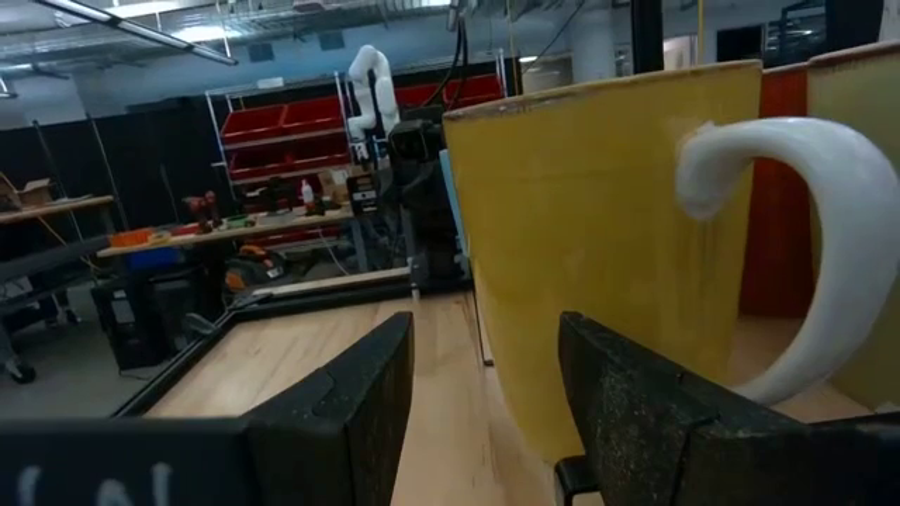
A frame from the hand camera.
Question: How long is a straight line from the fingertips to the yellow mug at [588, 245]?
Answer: ~0.035 m

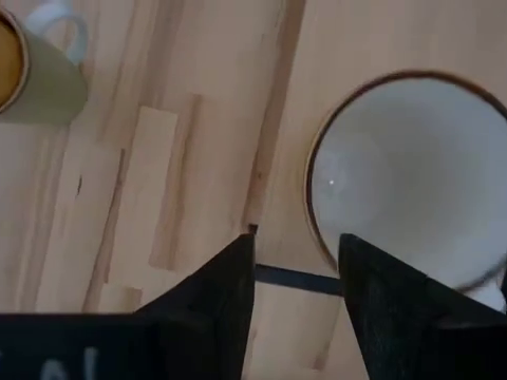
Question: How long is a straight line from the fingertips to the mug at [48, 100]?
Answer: ~0.303 m

